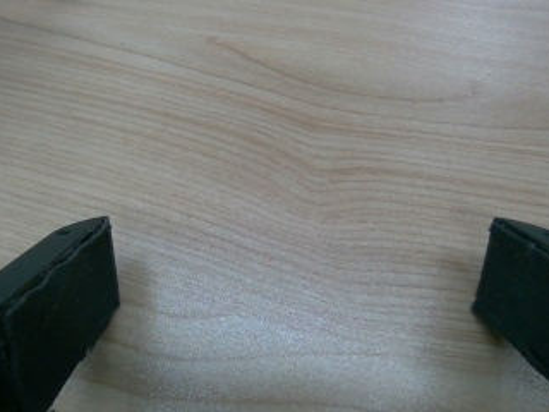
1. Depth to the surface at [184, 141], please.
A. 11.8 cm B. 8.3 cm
A
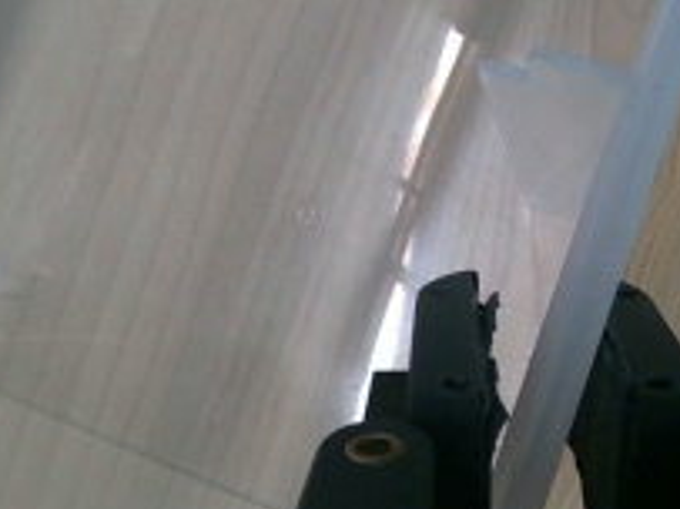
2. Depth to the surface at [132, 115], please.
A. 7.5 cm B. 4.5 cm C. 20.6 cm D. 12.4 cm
C
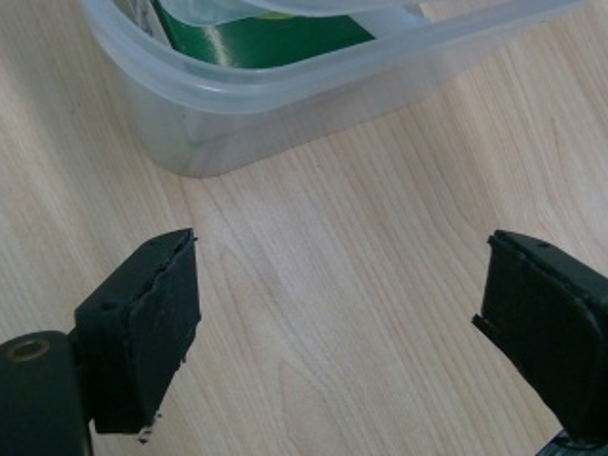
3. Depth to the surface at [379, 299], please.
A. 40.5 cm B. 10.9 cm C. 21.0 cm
C
